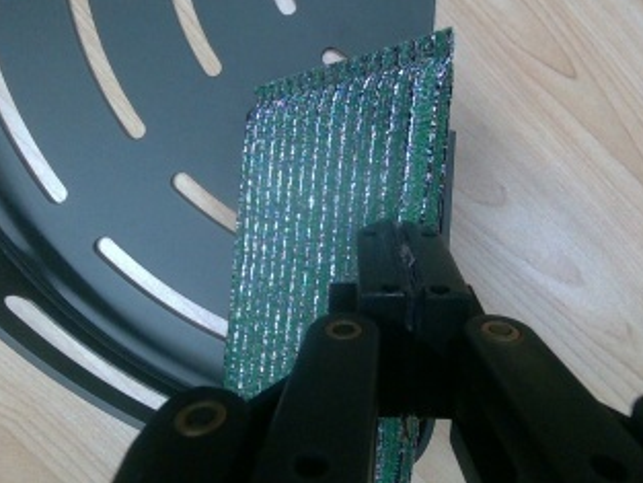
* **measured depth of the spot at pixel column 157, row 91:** 18.7 cm
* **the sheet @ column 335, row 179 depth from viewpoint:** 14.9 cm
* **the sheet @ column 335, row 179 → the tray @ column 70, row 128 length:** 11.5 cm
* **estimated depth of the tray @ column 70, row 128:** 18.7 cm
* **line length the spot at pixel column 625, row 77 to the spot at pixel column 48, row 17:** 24.8 cm
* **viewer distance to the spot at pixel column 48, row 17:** 18.6 cm
